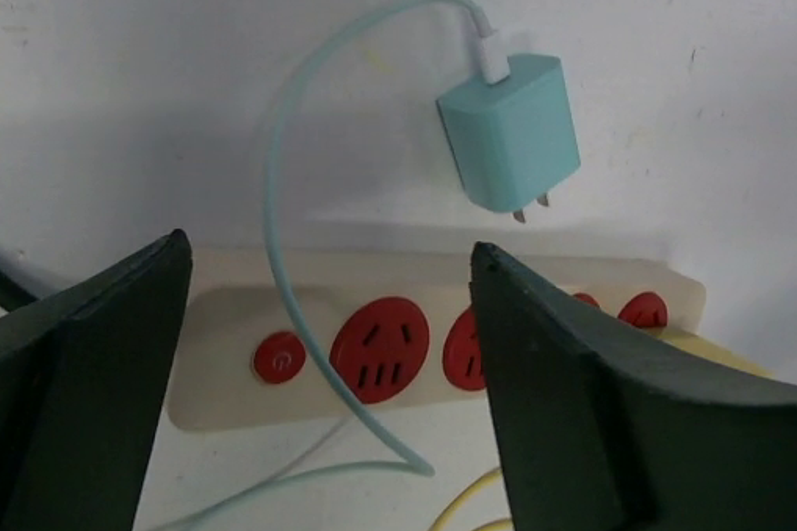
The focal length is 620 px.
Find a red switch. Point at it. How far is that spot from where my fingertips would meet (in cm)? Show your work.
Where the fingertips would meet: pixel (328, 252), depth ≈ 14.9 cm
Red switch: pixel (281, 356), depth ≈ 17.7 cm
Ahead = object depth − fingertip depth = 17.7 − 14.9 = 2.8 cm
Right of the fingertips ≈ -1.5 cm
Down from the fingertips ≈ 3.4 cm
Straight-line distance = √(ahead² + right² + down²) = √(2.8² + (-1.5)² + 3.4²) = 4.7 cm
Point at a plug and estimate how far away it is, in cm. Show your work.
Location: (509, 129)
Edges: (454, 158), (572, 121)
Size in pixels = √((572 − 454)² + (158 − 121)²) = 124 px
Actual size ≈ 4.3 cm
Distance = focal length × actual size / size in pixels = 620 × 4.3 / 124 = 21.5 cm
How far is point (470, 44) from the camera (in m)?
0.220
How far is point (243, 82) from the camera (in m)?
0.182
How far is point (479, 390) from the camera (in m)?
0.223
